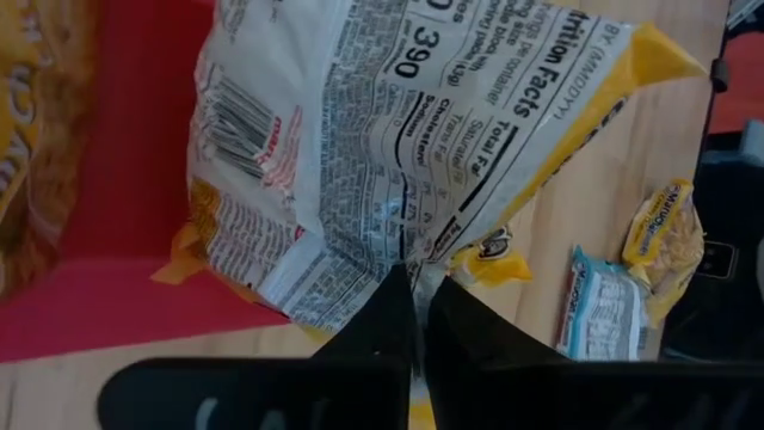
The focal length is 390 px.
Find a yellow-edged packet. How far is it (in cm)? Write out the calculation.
Location: (664, 240)
Edges: (629, 233), (696, 266)
Size in pixels = sqrt((696 - 629)^2 + (266 - 233)^2) = 75 px
Actual size ≈ 8.1 cm
Depth = focal length * actual size / size in pixels = 390 * 8.1 / 75 = 42.1 cm
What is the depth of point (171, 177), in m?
0.15
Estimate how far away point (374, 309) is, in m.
0.08
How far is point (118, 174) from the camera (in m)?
0.14
